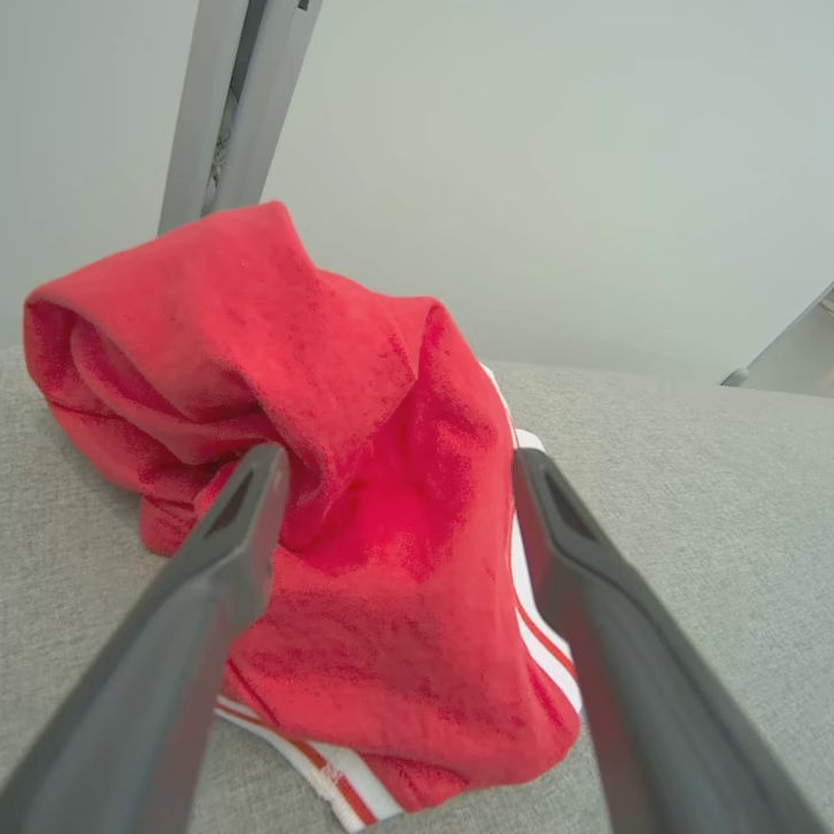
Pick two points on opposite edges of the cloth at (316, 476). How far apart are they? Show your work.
Physical size ~ 17.2 cm
Endpoints: (179, 230), (488, 785)
Apparent size = sqrt((488 - 179)**2 + (785 - 230)**2) = 635 px
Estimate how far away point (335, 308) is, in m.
0.14
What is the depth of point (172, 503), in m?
0.18
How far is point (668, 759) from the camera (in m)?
0.06
